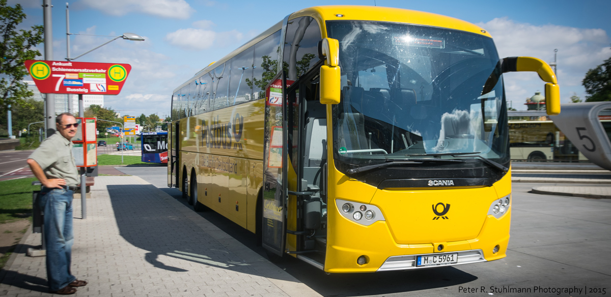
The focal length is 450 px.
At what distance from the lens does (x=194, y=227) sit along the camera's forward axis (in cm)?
991

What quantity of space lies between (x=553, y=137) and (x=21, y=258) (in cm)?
2996

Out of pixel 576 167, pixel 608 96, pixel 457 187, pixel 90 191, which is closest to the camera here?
pixel 457 187

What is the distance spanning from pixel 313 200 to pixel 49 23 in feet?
26.6

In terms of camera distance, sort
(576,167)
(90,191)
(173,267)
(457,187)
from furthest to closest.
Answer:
(576,167) → (90,191) → (173,267) → (457,187)

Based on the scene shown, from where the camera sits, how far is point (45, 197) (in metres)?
5.21

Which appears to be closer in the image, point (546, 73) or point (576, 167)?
point (546, 73)

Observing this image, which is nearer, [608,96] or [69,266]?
[69,266]

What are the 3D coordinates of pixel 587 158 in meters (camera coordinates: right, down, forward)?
(14.97, 0.53, 23.89)

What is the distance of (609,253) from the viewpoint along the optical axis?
24.8ft

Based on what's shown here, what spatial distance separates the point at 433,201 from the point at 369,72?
5.39ft

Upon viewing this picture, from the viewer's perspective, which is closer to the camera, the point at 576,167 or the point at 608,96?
the point at 576,167

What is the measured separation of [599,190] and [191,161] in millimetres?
14195

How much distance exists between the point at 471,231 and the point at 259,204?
3.28 metres

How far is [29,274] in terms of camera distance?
6035 millimetres

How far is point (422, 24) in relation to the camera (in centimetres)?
565

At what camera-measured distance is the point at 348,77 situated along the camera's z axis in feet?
17.0

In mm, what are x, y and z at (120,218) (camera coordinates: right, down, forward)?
(-4435, 1695, 10828)

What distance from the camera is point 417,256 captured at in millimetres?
5102

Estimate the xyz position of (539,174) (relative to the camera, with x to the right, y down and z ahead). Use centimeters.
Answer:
(1373, 154, 2644)

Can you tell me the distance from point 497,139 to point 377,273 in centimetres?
249

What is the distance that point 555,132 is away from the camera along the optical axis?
28.7 m

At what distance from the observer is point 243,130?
7945 mm
